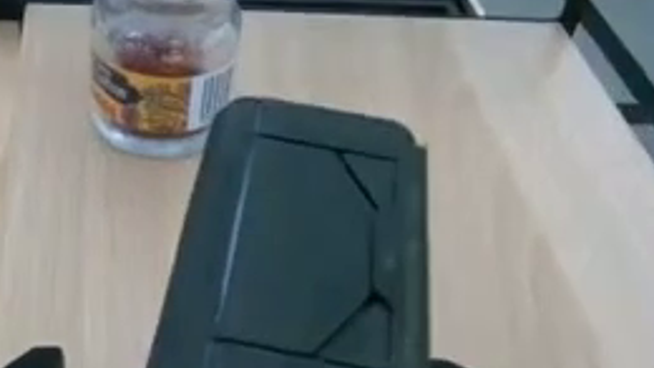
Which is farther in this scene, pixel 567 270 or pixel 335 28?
pixel 335 28

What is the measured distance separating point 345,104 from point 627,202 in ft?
0.288

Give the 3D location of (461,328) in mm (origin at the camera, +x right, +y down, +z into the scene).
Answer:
(32, 36, 211)

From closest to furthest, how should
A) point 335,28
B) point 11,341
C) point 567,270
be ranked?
point 11,341, point 567,270, point 335,28

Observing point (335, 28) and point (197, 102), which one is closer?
point (197, 102)

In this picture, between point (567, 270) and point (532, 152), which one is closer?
point (567, 270)

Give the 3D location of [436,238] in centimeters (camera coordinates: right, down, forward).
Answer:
(2.9, 1.5, 23.3)

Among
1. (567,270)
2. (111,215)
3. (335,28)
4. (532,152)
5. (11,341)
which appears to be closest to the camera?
(11,341)

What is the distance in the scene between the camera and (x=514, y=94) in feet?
0.958

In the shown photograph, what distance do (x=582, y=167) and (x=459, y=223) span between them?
2.05 inches

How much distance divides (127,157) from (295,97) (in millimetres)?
63

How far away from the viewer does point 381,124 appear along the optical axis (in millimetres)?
115

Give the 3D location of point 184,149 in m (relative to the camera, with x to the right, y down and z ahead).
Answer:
(-0.041, -0.010, 0.232)

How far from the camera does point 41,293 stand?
189 millimetres

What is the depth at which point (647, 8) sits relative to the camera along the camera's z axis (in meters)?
2.320

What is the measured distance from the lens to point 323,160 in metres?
0.109

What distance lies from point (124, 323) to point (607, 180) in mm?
155

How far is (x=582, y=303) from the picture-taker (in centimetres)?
22.6

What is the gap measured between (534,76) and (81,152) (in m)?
0.160

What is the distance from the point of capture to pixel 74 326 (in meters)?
0.184

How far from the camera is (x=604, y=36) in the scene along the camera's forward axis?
85.69 inches

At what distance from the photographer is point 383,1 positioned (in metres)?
0.583

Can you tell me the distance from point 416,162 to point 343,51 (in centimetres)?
18.6
